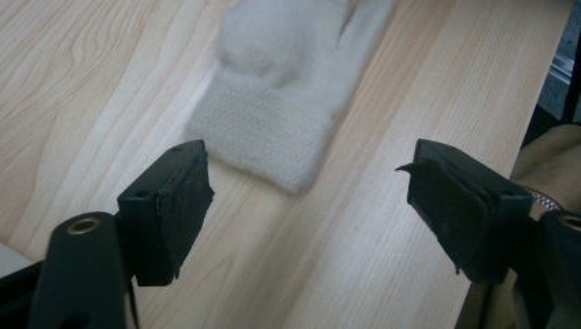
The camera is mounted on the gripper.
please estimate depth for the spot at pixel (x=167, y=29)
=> 19.8cm, roughly.
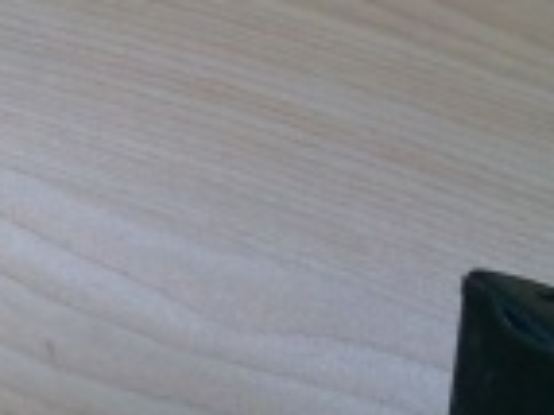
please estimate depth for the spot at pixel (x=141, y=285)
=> 18.8cm, roughly.
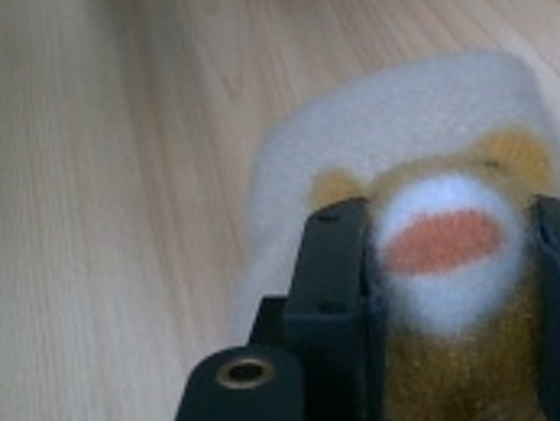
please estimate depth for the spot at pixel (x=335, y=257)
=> 8.7cm, roughly.
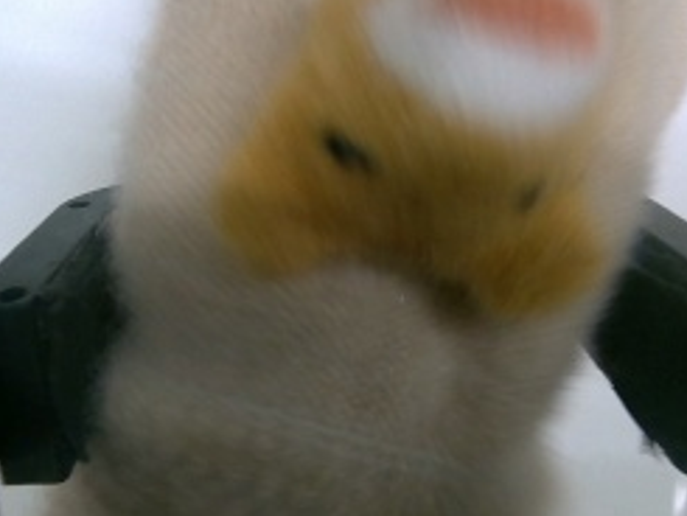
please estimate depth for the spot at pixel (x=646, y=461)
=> 14.0cm, roughly.
